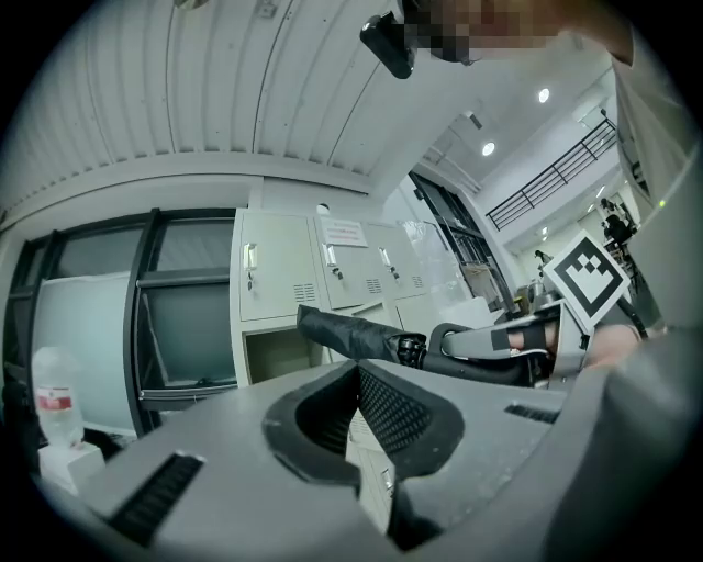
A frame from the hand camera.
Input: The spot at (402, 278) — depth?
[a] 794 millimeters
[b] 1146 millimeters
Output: a
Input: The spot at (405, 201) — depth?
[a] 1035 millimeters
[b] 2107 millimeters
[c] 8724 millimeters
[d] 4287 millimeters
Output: b
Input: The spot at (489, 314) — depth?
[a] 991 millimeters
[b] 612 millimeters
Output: a
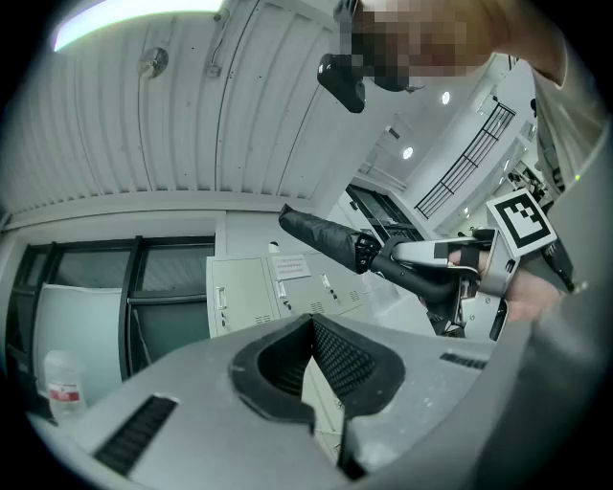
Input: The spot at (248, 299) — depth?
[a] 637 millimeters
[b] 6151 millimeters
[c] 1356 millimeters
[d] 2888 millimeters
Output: a
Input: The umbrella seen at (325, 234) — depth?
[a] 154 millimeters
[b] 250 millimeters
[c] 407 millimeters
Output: b
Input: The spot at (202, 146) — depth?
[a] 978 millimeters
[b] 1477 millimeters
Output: a
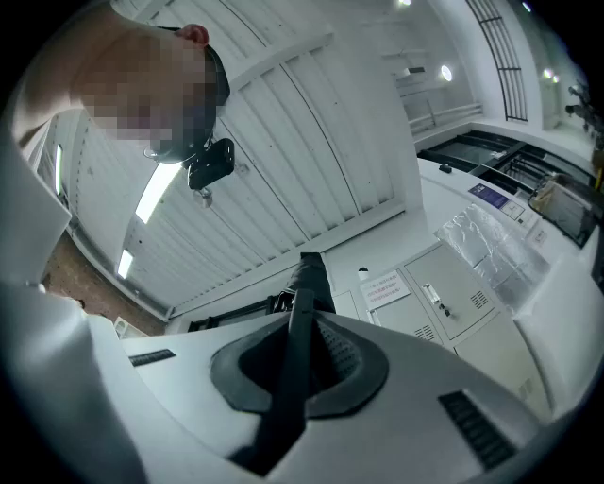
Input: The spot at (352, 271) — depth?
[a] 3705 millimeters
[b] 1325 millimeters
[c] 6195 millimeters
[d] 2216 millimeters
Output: b
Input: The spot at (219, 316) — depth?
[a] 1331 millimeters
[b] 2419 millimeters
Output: b
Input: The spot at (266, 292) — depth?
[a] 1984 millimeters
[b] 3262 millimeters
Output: a
